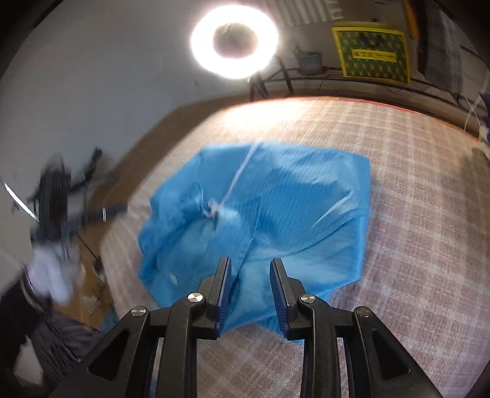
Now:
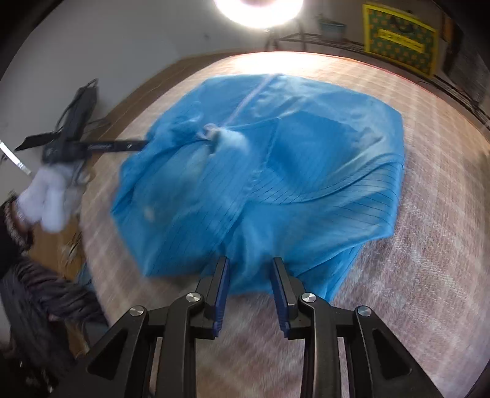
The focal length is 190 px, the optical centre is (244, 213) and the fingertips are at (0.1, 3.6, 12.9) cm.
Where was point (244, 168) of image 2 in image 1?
[238, 240]
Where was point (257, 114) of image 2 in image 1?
[246, 190]
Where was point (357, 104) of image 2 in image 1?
[328, 161]
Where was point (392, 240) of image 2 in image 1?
[360, 282]
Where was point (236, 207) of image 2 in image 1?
[235, 270]
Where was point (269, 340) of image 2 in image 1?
[268, 365]
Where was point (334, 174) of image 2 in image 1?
[310, 230]
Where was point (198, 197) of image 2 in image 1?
[208, 266]
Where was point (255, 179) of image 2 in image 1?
[247, 248]
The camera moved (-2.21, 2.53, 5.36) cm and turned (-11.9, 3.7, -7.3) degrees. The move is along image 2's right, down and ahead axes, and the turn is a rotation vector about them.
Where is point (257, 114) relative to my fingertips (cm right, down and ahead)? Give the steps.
In image 1: (246, 190)
Lens distortion: too large to triangulate
Depth by eye ≈ 18.6 cm
Right of the camera ≈ 1.5 cm
Down from the camera ≈ -10.7 cm
From the fingertips = (right, down, depth) - fingertips = (1.5, -10.7, 18.6) - (0.1, 3.6, 12.9) = (1.4, -14.3, 5.7) cm
Between the fingers? no
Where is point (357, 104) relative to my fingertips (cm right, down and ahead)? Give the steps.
In image 1: (328, 161)
Lens distortion: too large to triangulate
Depth by eye ≈ 15.5 cm
Right of the camera ≈ 12.3 cm
Down from the camera ≈ -12.0 cm
From the fingertips = (right, down, depth) - fingertips = (12.3, -12.0, 15.5) - (0.1, 3.6, 12.9) = (12.2, -15.6, 2.6) cm
Between the fingers? no
